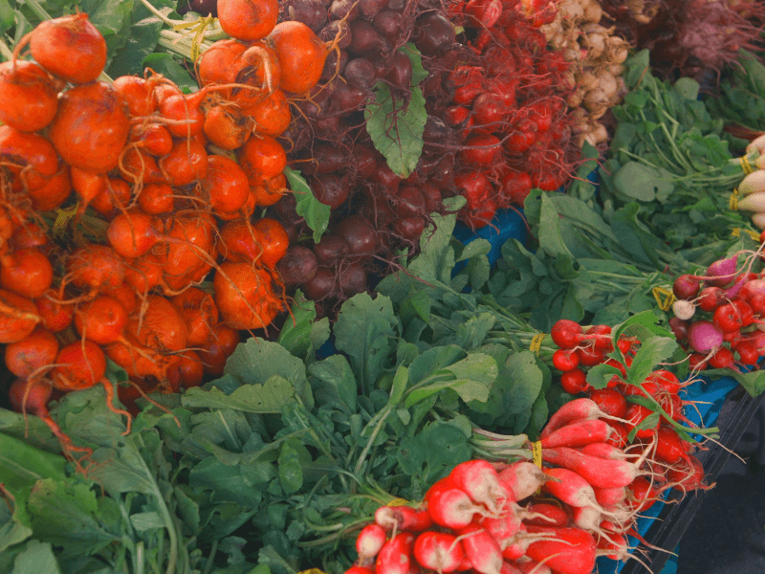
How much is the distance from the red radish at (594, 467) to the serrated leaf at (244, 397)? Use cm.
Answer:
30.2 cm
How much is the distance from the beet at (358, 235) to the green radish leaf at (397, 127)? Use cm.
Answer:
12.1 cm
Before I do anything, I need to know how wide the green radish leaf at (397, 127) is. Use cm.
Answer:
6.3 cm
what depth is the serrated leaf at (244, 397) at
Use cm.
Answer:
50.1 cm
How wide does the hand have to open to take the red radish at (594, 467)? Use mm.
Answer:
23 mm
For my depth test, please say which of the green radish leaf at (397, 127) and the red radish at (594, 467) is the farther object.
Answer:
the green radish leaf
